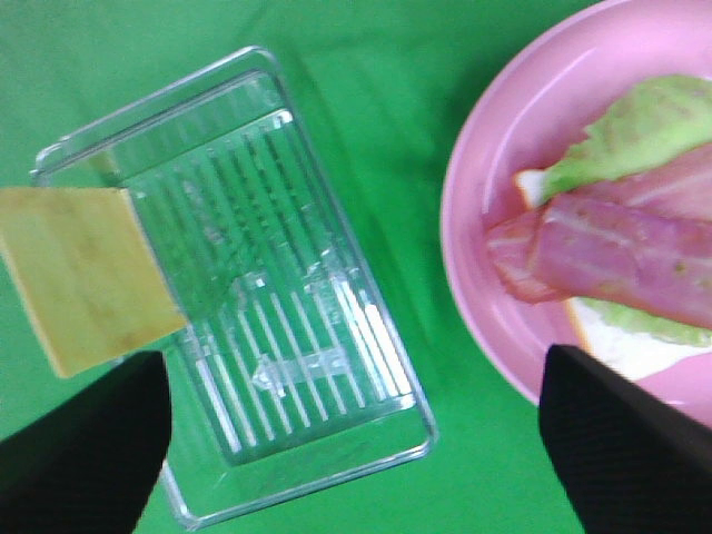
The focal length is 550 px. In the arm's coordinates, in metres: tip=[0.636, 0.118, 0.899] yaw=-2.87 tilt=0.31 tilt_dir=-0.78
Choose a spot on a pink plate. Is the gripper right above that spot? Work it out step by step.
Pink plate: at (560, 83)
Where the gripper would land: (397, 273)
Offset right in the image ≈ 0.074 m
Offset up in the image ≈ 0.096 m
Image right, in the arm's axes = (cos(yaw), sin(yaw)) = (cos(-2.87), sin(-2.87)) = (-0.963, -0.268)
Image up, in the arm's axes = (-sin(yaw), cos(yaw)) = (0.268, -0.963)
Move = offset right × image right + offset up × image up = 0.074 × (-0.963, -0.268) + 0.096 × (0.268, -0.963) = (-0.046, -0.112) m
Goal = tip + move = (0.636, 0.118) + (-0.046, -0.112) = (0.590, 0.006) m
Length of the move = √((-0.046)² + (-0.112)²) = 0.121 m
Lined up (within 0.02 m)? 0.121 ≥ 0.02, so no
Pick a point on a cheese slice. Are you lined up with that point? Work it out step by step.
Cheese slice: at (75, 249)
Where the gripper would land: (397, 273)
Offset right in the image ≈ -0.154 m
Offset up in the image ≈ 0.012 m
Image right, in the arm's axes = (cos(yaw), sin(yaw)) = (cos(-2.87), sin(-2.87)) = (-0.963, -0.268)
Image up, in the arm's axes = (-sin(yaw), cos(yaw)) = (0.268, -0.963)
Move = offset right × image right + offset up × image up = -0.154 × (-0.963, -0.268) + 0.012 × (0.268, -0.963) = (0.152, 0.030) m
Goal = tip + move = (0.636, 0.118) + (0.152, 0.030) = (0.788, 0.148) m
Length of the move = √(0.152² + 0.030²) = 0.155 m
Lined up (within 0.02 m)? 0.155 ≥ 0.02, so no
